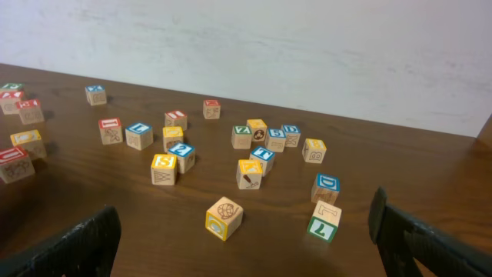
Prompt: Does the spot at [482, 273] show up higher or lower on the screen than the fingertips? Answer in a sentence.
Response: In the camera image, the spot at [482, 273] appears lower than the fingertips.

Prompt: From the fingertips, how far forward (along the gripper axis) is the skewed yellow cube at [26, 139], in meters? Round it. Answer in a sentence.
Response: The along-axis distance from the fingertips to the skewed yellow cube at [26, 139] works out to 0.23 meters.

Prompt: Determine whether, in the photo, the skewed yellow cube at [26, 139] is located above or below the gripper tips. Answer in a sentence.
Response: The skewed yellow cube at [26, 139] appears above the gripper tips in the photo.

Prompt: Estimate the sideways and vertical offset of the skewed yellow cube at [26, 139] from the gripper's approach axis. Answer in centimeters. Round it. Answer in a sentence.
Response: To line the gripper up with the skewed yellow cube at [26, 139] in its own frame, it should move 29 centimeters left and 7 centimeters down.

